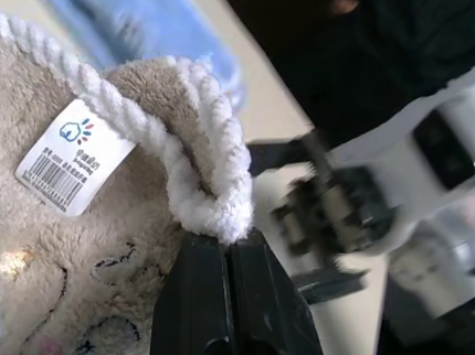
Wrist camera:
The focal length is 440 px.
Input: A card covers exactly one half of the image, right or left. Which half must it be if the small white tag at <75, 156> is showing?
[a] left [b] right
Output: [b]
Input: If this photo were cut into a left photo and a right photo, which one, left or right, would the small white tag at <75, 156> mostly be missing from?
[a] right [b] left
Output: [a]
